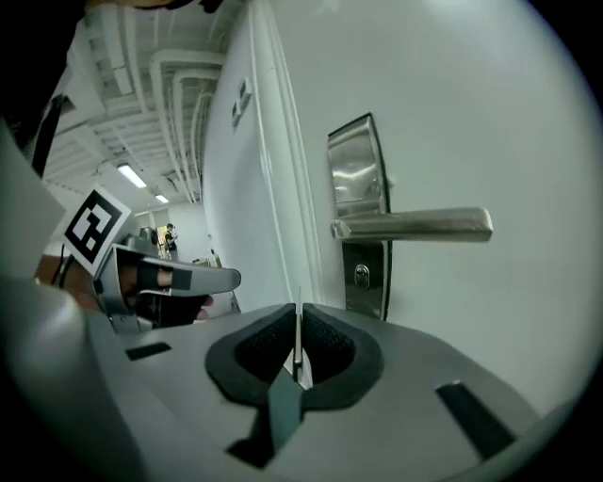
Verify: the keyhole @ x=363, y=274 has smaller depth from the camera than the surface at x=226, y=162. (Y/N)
Y
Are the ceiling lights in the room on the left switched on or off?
They are switched on.
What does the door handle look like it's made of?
It seems to be made of brushed metal, possibly stainless steel.
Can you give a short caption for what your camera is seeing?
A gripper is held in front of a pale door, with a room with exposed ceiling pipes off to the left.
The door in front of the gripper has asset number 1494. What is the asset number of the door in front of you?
The door's asset number is 1494.
